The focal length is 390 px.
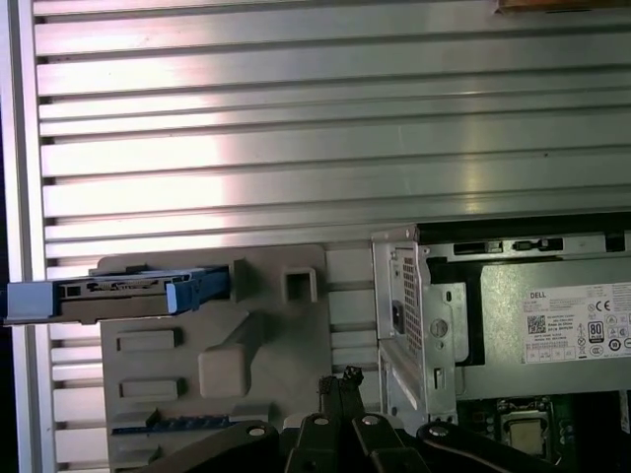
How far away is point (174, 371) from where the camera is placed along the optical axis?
368 mm

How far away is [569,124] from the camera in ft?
1.24

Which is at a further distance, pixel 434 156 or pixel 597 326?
pixel 434 156

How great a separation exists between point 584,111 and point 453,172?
0.471ft

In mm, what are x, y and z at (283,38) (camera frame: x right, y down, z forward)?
(-30, -198, 378)

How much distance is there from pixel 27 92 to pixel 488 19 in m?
0.46

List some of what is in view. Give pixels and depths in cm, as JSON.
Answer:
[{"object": "case", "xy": [404, 306], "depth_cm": 31.2}]

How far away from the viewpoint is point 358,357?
37.6 centimetres

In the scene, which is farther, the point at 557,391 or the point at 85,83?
the point at 85,83

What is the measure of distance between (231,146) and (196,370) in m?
0.22

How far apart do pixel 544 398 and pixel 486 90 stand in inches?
11.69

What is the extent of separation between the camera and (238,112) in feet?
1.24

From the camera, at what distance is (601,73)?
37.9cm

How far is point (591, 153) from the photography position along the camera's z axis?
378 millimetres

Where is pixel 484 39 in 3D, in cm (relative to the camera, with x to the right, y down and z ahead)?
(16.7, -19.8, 37.8)

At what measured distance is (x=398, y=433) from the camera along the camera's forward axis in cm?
11.3

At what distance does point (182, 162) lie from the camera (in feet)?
1.24
